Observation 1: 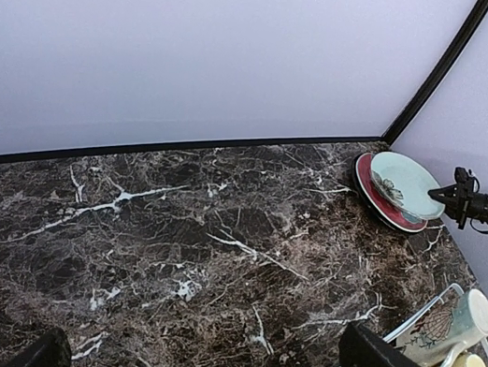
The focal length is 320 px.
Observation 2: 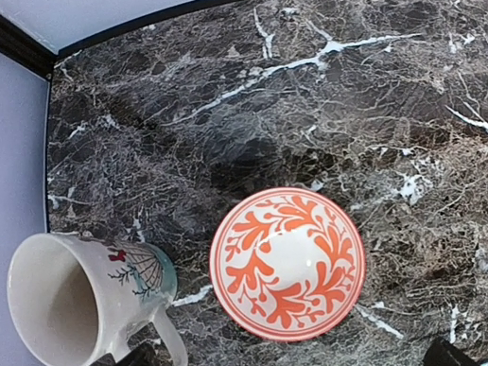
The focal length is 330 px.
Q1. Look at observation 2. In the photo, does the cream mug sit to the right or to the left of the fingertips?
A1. Left.

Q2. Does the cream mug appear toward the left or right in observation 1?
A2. Right.

